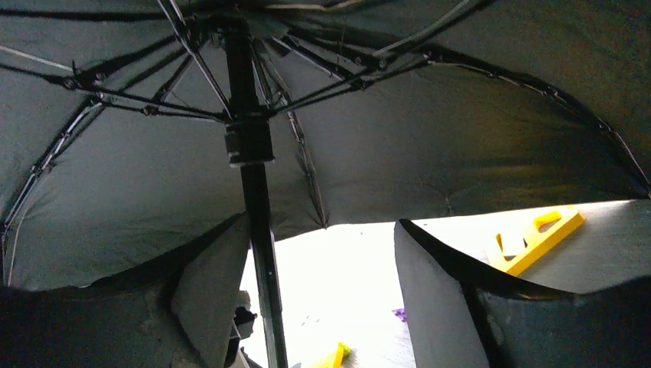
Is the gripper lined up with the thin black shaft at (245,103) to within 3 centimetres?
no
what's the forward distance to the thin black shaft at (245,103) from the fingertips along the tool axis
Use centimetres. Roughly is fine.
3 centimetres
